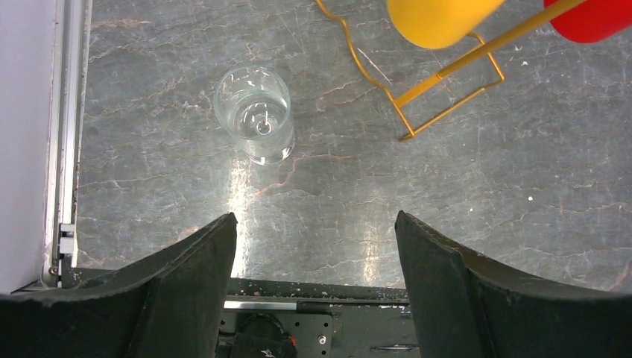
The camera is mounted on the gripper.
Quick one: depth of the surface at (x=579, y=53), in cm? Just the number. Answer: 48.8
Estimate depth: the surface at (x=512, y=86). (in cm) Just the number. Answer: 47.7
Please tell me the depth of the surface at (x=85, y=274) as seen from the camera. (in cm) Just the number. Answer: 42.0
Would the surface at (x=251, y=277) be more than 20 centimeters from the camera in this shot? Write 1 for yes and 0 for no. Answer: 1
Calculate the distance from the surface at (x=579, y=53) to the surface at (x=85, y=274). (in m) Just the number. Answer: 0.775
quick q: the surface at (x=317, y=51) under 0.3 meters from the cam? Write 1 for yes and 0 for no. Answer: 0
